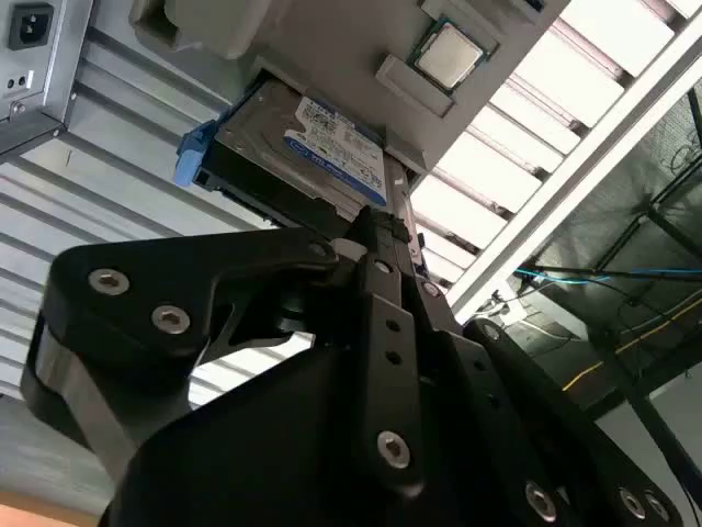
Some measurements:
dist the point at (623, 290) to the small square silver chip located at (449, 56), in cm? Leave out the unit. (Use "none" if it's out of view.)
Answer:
136
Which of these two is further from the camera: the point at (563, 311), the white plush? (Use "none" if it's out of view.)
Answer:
none
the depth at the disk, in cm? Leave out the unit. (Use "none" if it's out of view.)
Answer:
22
